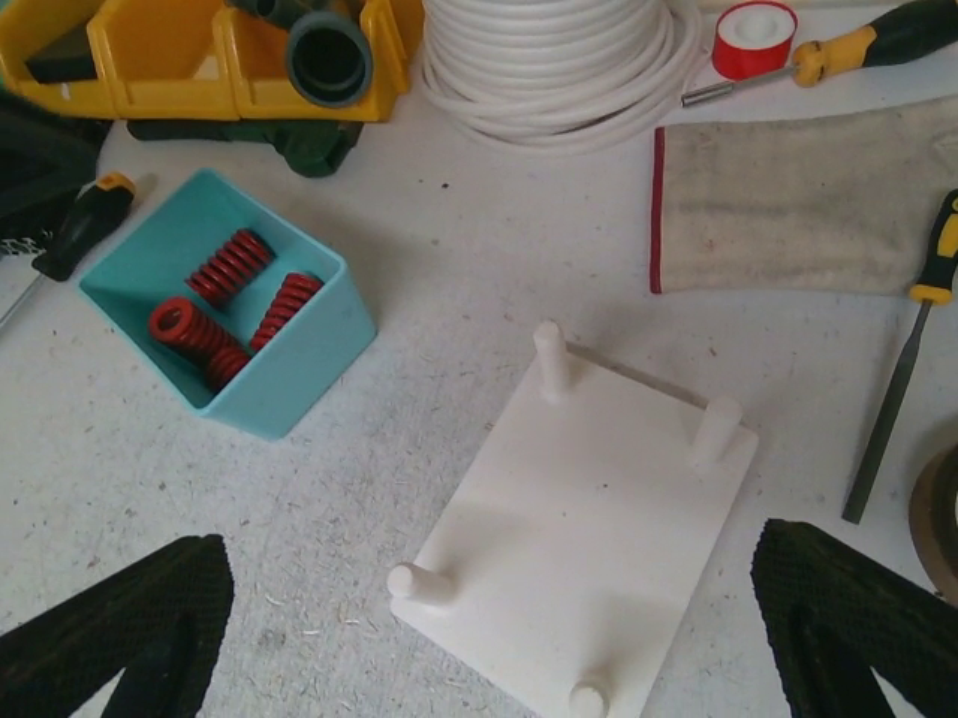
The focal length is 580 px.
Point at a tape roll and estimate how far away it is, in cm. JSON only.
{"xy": [753, 30], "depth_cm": 38.8}
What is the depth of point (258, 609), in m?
0.304
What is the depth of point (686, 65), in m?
0.390
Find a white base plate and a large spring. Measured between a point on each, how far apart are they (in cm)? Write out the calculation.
White base plate: pixel (574, 537), depth ≈ 27.6 cm
Large spring: pixel (244, 255), depth ≈ 39.1 cm
Offset in the image plane ≈ 25.4 cm
Depth offset = 39.1 − 27.6 = 11.5 cm
Straight-line distance = √(offset in the image plane² + depth offset²) = √(25.4² + 11.5²) = 27.9 cm
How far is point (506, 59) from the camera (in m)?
0.358
